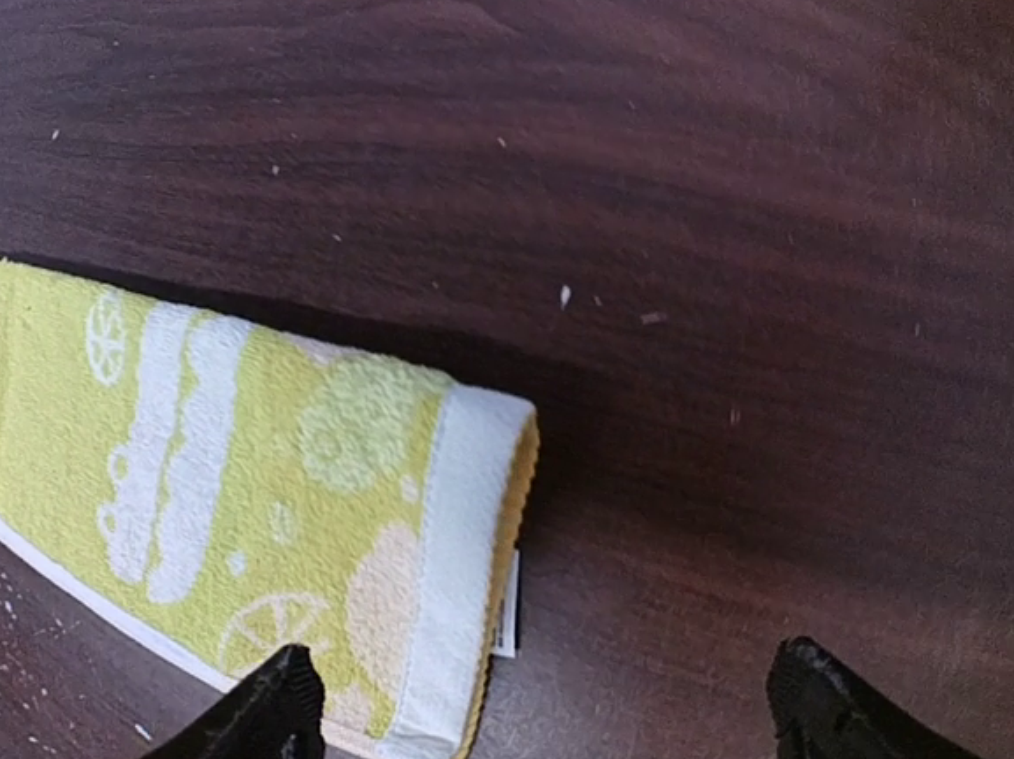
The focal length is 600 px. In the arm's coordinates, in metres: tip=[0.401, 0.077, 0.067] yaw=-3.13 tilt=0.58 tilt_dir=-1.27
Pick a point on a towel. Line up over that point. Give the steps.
Towel: at (241, 489)
Where the gripper would land: (586, 603)
Offset right in the image ≈ -0.100 m
Offset up in the image ≈ 0.029 m
Image right, in the arm's axes = (cos(yaw), sin(yaw)) = (cos(-3.13), sin(-3.13)) = (-1.000, -0.012)
Image up, in the arm's axes = (-sin(yaw), cos(yaw)) = (0.012, -1.000)
Move = offset right × image right + offset up × image up = -0.100 × (-1.000, -0.012) + 0.029 × (0.012, -1.000) = (0.100, -0.028) m
New position = tip + move = (0.401, 0.077) + (0.100, -0.028) = (0.501, 0.049) m
Distance to move = √(0.100² + (-0.028)²) = 0.104 m
Lined up before moving (within 0.02 m)? 0.104 ≥ 0.02, so no
